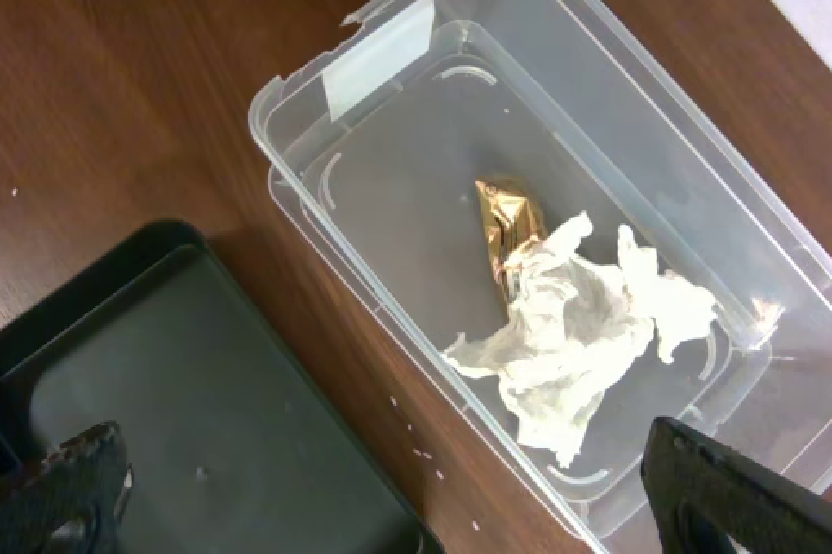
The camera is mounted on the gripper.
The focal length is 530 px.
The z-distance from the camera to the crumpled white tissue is 30.3cm.
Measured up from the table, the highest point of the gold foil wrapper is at 3.9cm.
